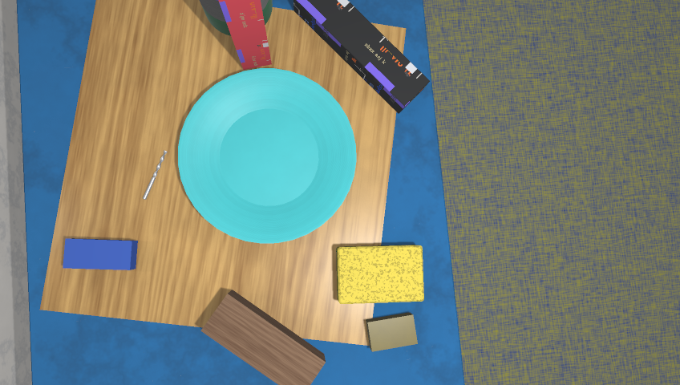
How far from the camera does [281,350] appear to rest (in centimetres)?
53.5

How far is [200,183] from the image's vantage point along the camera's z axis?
0.565 meters

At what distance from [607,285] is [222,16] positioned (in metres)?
1.423

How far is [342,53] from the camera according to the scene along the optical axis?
59.4 centimetres

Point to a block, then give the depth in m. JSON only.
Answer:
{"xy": [391, 331], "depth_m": 0.566}

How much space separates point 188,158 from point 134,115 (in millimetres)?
93

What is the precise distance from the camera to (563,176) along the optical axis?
1.474m

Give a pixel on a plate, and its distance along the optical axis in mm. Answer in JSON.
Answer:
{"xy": [267, 156], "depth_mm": 586}

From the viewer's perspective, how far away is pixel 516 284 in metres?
1.432

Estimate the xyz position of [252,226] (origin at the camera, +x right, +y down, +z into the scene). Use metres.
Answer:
(-0.106, 0.041, 0.566)

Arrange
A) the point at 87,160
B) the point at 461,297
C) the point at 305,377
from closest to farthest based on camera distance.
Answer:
the point at 305,377, the point at 87,160, the point at 461,297

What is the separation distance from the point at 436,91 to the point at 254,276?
1063 millimetres

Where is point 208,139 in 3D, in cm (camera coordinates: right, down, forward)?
(-16.2, -6.6, 57.6)

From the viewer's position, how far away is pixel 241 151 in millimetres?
583

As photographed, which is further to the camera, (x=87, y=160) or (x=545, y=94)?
(x=545, y=94)

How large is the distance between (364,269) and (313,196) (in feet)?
0.358

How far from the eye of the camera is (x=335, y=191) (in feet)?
1.889

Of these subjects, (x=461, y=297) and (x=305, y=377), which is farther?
(x=461, y=297)

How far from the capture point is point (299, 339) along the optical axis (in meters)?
0.558
